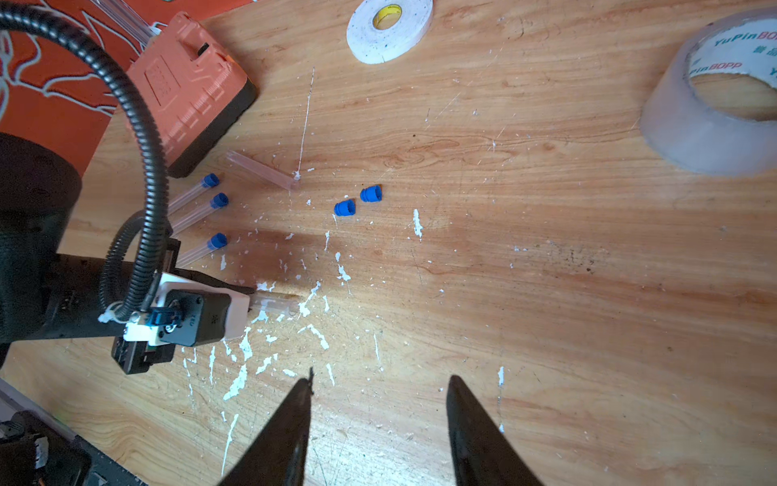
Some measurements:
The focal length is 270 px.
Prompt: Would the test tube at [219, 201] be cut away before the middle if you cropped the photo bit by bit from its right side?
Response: no

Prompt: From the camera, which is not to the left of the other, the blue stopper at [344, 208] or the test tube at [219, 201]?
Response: the blue stopper

